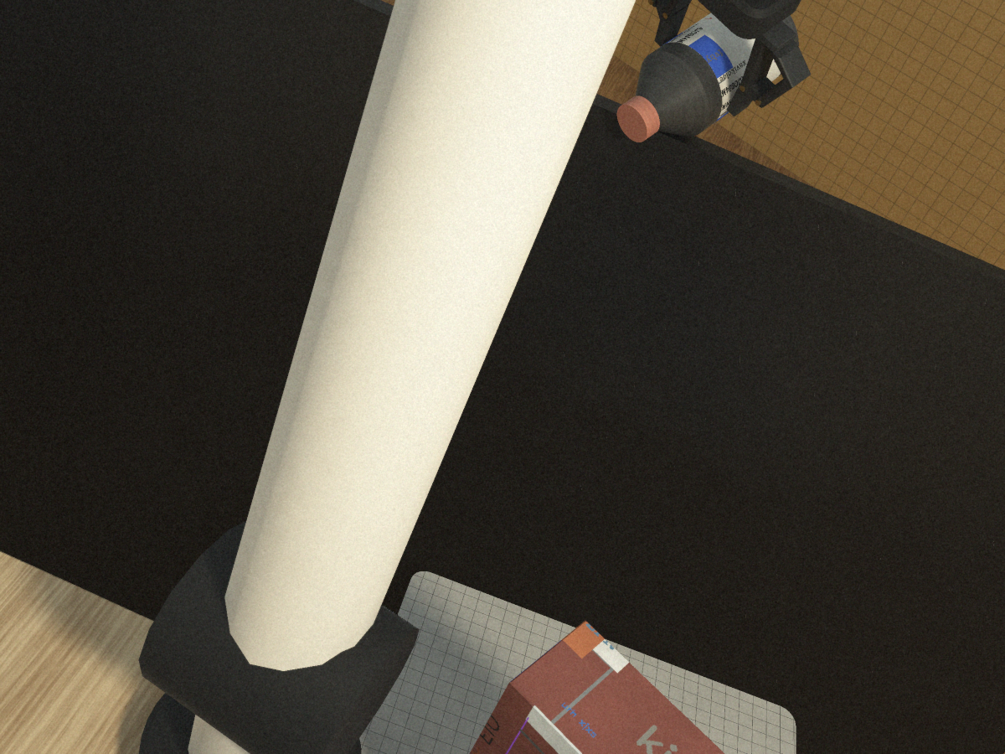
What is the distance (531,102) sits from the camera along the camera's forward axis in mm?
354

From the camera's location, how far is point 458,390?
1.449ft

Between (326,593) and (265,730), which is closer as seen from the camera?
(326,593)

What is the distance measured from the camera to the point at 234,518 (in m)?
1.166

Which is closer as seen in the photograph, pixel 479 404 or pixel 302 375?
pixel 302 375

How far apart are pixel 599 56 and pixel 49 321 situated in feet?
2.848

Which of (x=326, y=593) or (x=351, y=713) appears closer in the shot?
(x=326, y=593)

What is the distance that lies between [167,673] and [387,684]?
122 mm

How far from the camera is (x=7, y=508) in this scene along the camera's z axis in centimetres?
127.5

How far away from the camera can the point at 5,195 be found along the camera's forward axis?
38.99 inches

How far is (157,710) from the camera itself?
64.9 centimetres

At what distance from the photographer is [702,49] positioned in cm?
74.2

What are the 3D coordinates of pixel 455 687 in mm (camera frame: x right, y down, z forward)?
(-35, 226, 766)

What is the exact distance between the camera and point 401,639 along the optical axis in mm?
556

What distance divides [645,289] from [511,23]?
53.3cm

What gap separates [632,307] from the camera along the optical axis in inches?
34.20

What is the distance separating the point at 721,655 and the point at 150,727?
621mm

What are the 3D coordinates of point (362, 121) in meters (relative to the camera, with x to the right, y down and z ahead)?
(-0.052, -0.095, 0.388)

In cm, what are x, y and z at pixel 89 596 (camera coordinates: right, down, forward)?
(-28.8, 15.3, 73.1)

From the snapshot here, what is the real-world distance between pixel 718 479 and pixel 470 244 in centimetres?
61.3

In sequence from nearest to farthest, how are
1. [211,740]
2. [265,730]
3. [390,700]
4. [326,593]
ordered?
1. [326,593]
2. [265,730]
3. [211,740]
4. [390,700]

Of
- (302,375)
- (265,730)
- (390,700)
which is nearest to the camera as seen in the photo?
(302,375)

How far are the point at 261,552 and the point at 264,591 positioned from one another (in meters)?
0.022
